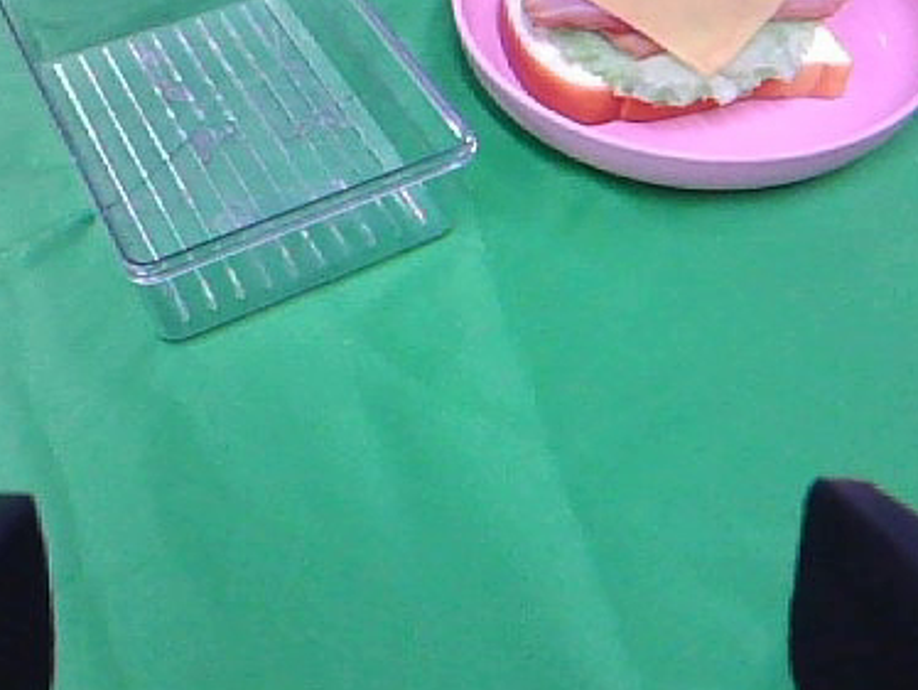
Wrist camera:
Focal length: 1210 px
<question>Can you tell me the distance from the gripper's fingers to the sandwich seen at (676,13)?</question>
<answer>Approx. 41.3 cm</answer>
